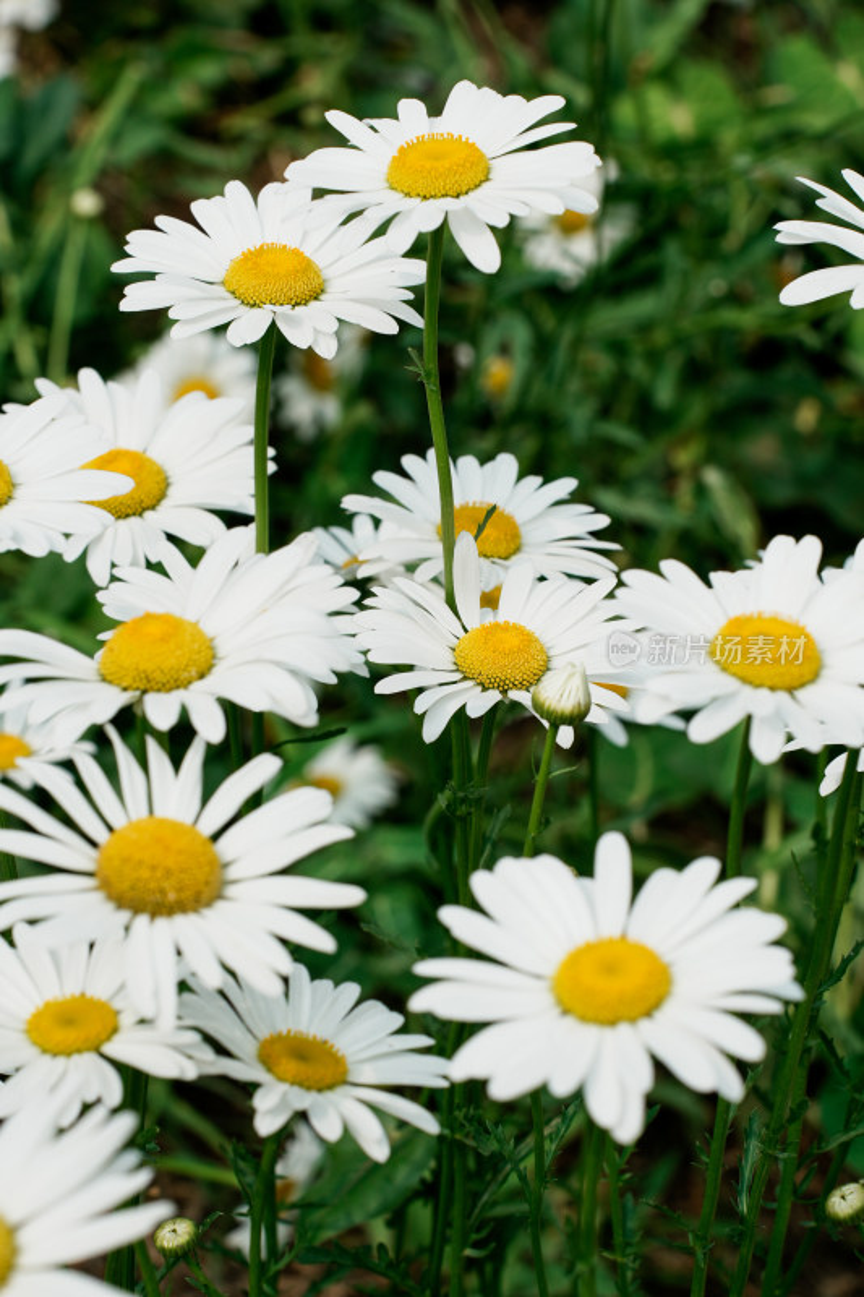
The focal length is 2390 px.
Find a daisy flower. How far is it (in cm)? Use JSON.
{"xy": [608, 980], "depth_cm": 32.3}
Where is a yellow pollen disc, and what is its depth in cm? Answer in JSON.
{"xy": [159, 868], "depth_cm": 33.5}
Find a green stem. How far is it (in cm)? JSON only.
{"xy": [436, 398], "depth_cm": 39.7}
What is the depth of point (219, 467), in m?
0.436
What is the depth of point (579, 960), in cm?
32.7
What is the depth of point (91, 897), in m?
0.333
